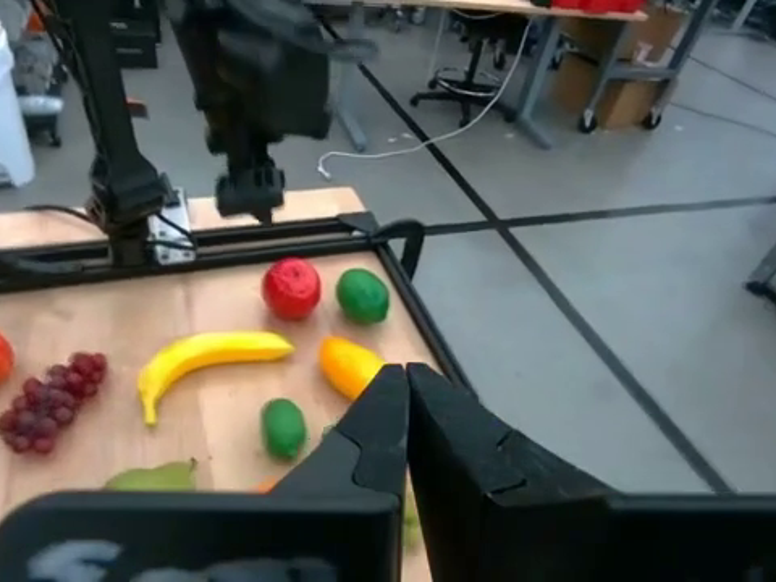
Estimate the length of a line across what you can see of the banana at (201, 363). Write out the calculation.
Real span ≈ 15.5 cm
Endpoints: (142, 395), (262, 332)
Span in pixels = √((262 - 142)² + (395 - 332)²) = 136 px
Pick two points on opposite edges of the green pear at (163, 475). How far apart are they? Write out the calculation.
Real span ≈ 7.0 cm
Endpoints: (118, 475), (193, 475)
Span in pixels = 193 - 118 = 75 px
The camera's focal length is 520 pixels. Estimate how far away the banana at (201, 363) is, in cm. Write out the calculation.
Depth = focal length × real span / span in pixels = 520 × 15.5 / 136 = 59.3 cm
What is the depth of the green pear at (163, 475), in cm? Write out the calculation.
Depth = focal length × real span / span in pixels = 520 × 7.0 / 75 = 48.5 cm
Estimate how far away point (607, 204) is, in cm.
274.2
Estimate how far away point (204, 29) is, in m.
0.371
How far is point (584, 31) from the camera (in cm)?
320.4
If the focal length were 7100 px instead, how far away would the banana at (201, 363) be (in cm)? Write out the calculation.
Depth = focal length × real span / span in pixels = 7100 × 15.5 / 136 = 809.2 cm
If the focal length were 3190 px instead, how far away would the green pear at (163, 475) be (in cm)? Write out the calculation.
Depth = focal length × real span / span in pixels = 3190 × 7.0 / 75 = 297.7 cm
